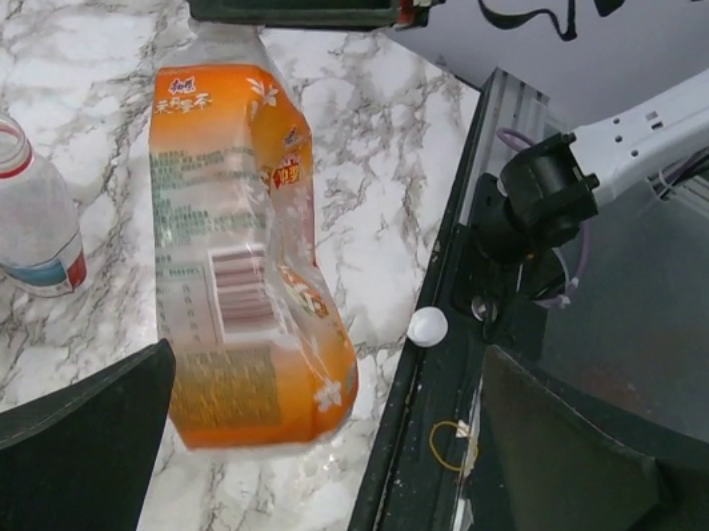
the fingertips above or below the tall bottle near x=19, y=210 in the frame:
below
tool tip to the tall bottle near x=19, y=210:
0.235 m
